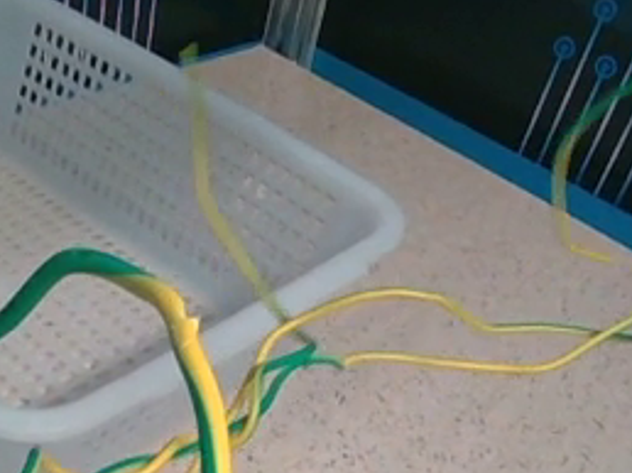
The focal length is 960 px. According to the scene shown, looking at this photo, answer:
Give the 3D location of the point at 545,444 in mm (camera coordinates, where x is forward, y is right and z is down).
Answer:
(530, 125, 115)

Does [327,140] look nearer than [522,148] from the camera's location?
Yes

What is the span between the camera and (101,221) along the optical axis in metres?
0.59

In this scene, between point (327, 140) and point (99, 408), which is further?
point (327, 140)

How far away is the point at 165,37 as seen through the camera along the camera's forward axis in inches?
32.58

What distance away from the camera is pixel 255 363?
0.49 m

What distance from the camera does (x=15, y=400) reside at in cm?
45.6

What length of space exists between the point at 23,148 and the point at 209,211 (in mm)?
161

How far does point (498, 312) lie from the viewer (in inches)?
24.69

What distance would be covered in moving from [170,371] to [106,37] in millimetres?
295

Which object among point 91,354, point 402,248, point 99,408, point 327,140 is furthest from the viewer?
point 327,140

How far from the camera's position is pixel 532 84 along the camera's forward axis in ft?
2.69

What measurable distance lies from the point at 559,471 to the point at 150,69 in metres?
0.32

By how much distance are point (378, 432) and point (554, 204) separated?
364mm

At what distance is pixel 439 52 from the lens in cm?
86.6

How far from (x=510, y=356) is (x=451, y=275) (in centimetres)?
8.2

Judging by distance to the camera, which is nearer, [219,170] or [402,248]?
[219,170]

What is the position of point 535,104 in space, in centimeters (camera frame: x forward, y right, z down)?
(82.4, 17.9, -10.7)

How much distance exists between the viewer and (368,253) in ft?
1.49

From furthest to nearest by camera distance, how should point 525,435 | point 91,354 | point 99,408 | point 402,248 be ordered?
1. point 402,248
2. point 525,435
3. point 91,354
4. point 99,408

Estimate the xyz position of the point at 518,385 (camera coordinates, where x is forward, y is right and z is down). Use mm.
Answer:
(568, 118, 88)

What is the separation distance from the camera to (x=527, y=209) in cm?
74.9

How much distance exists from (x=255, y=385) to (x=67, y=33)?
0.26m
